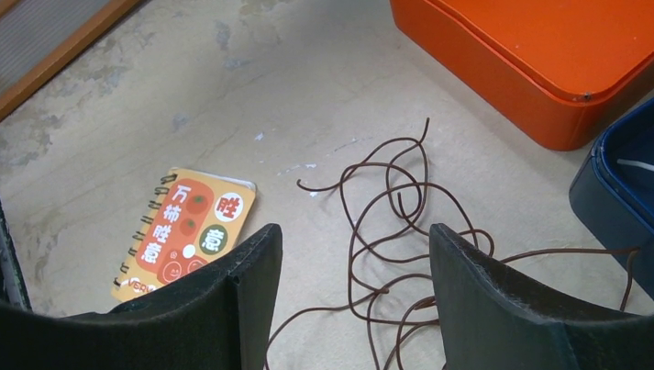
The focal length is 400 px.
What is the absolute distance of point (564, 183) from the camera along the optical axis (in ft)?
0.754

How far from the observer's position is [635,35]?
0.247 metres

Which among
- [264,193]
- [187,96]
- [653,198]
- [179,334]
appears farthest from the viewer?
[187,96]

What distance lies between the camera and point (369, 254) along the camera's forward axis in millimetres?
254

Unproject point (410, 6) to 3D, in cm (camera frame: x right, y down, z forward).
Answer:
(5.8, -12.4, 27.4)

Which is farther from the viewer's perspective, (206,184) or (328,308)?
(206,184)

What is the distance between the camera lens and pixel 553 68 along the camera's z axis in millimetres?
257

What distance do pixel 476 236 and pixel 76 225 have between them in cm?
32.2

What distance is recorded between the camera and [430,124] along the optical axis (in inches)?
10.82

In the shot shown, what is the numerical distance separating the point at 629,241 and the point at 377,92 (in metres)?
0.189

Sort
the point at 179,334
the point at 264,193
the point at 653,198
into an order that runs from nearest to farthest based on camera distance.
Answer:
the point at 179,334, the point at 653,198, the point at 264,193

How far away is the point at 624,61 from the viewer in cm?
24.3

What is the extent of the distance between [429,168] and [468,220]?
44 mm

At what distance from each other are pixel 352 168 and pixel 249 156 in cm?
8.6

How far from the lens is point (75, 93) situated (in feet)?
1.379

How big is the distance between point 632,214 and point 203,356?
0.185m

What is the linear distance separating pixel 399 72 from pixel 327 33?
0.261 ft

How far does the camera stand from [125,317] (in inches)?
2.57

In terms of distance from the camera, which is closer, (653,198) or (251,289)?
(251,289)

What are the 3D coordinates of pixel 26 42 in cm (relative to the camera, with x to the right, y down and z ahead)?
(-34.1, -16.2, 48.0)

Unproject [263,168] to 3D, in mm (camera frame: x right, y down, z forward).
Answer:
(-47, -12, 308)

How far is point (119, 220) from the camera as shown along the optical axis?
0.336 m

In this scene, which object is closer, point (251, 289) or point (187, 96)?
point (251, 289)
